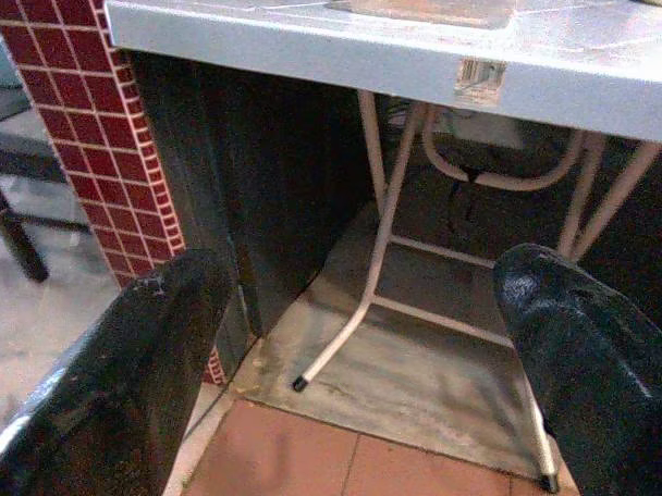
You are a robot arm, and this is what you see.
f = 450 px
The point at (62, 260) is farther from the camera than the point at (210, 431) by 33.8 centimetres.
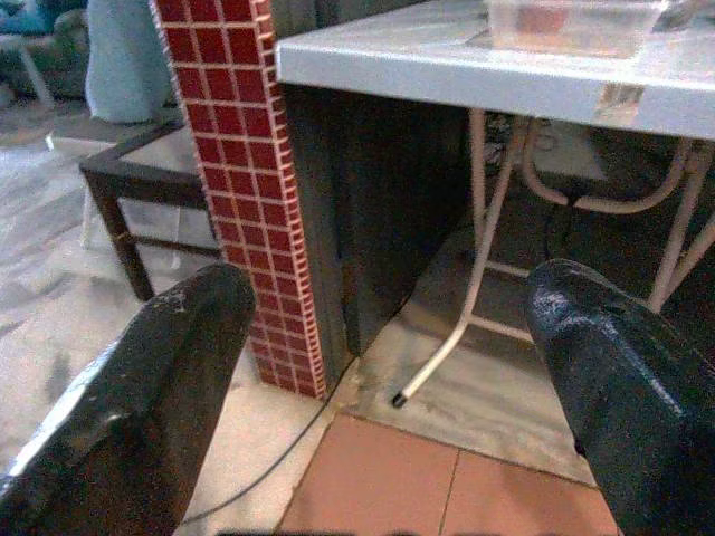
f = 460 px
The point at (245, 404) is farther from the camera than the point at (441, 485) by 13.6 centimetres.
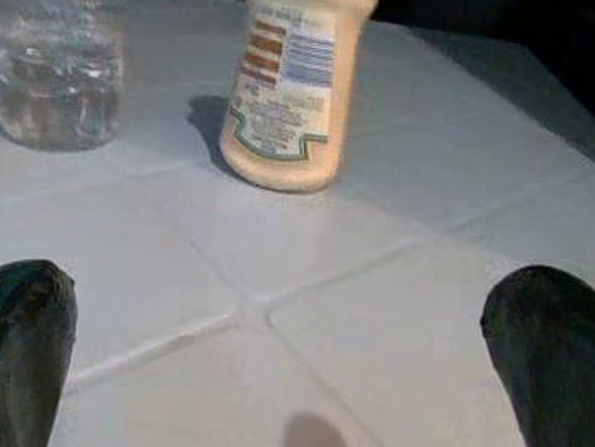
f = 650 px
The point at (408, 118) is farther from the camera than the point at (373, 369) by 25.5 centimetres.
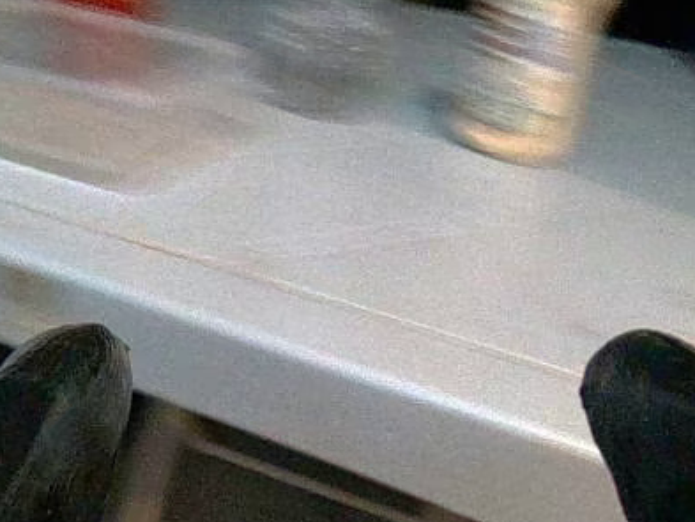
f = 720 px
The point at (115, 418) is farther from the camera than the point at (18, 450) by 2.9 centimetres.
